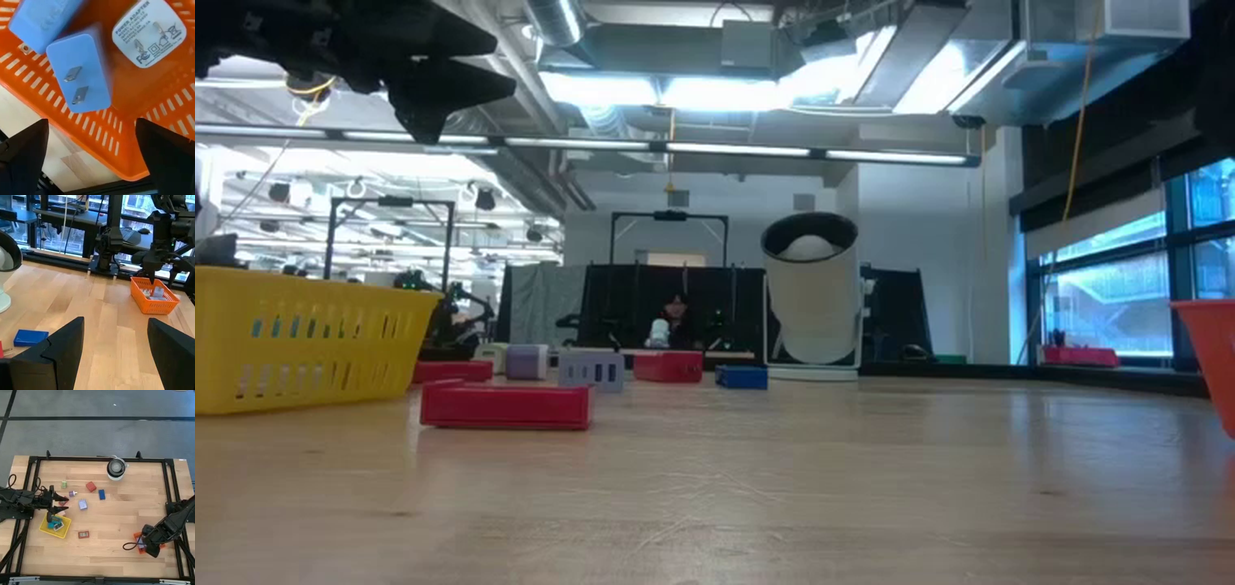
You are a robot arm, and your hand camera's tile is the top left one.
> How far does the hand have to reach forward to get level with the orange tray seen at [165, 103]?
approx. 43 mm
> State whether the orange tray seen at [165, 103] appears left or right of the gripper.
right
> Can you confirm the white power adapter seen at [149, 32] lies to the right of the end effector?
yes
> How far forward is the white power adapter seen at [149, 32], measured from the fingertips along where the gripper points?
approx. 23 mm
